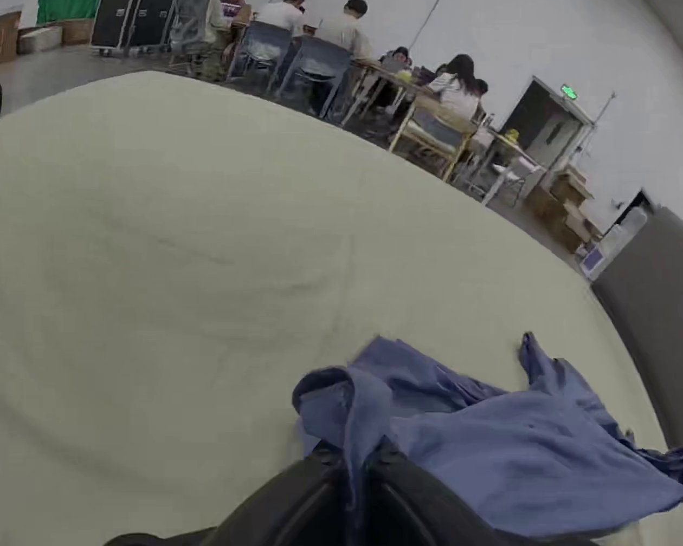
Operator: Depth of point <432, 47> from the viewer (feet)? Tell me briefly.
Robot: Roughly 13.8 ft.
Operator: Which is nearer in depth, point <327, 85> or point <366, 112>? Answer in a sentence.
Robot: Point <327, 85> is the nearer one.
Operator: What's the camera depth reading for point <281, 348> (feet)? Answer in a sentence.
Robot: Point <281, 348> sits about 0.9 ft away.
